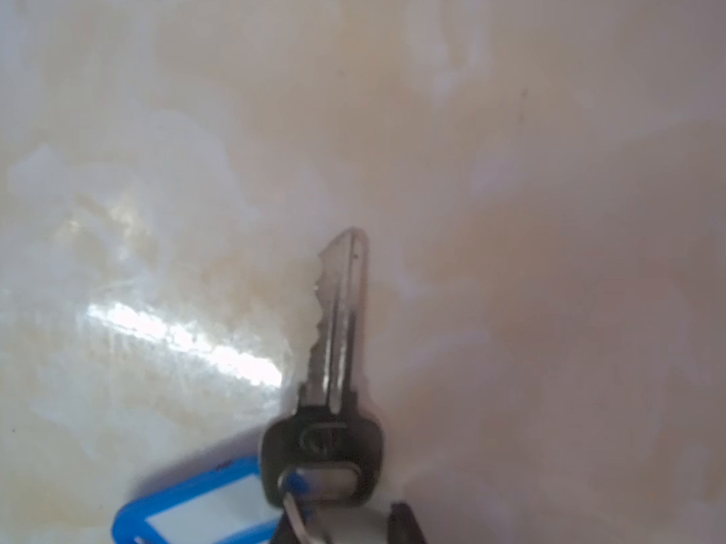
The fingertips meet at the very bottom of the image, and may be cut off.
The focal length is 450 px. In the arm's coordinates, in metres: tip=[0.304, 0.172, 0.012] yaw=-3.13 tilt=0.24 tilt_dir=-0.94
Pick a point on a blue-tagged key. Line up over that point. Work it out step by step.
Blue-tagged key: pixel (338, 359)
Going straight down, the gripper lands at: (341, 515)
Gap right in the picture ~ -0.001 m
Gap up in the picture ~ 0.035 m
Picture right, in the arm's axes = (cos(yaw), sin(yaw)) = (cos(-3.13), sin(-3.13)) = (-1.000, -0.012)
Picture up, in the arm's axes = (-sin(yaw), cos(yaw)) = (0.012, -1.000)
Move = gap right * picture right + gap up * picture up = -0.001 * (-1.000, -0.012) + 0.035 * (0.012, -1.000) = (0.001, -0.035) m
New position = tip + move = (0.304, 0.172) + (0.001, -0.035) = (0.305, 0.137) m
Length of the move = sqrt(0.001**2 + (-0.035)**2) = 0.035 m
Lined up already (within 0.02 m)? 0.035 >= 0.02, so no
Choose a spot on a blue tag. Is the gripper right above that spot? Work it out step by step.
Blue tag: pixel (193, 521)
Going straight down, the gripper lands at: (341, 515)
Gap right in the picture ~ -0.034 m
Gap up in the picture ~ -0.005 m
Picture right, in the arm's axes = (cos(yaw), sin(yaw)) = (cos(-3.13), sin(-3.13)) = (-1.000, -0.012)
Picture up, in the arm's axes = (-sin(yaw), cos(yaw)) = (0.012, -1.000)
Move = gap right * picture right + gap up * picture up = -0.034 * (-1.000, -0.012) + (-0.005) * (0.012, -1.000) = (0.034, 0.005) m
New position = tip + move = (0.304, 0.172) + (0.034, 0.005) = (0.338, 0.177) m
Length of the move = sqrt(0.034**2 + 0.005**2) = 0.034 m
Lined up (within 0.02 m)? 0.034 >= 0.02, so no
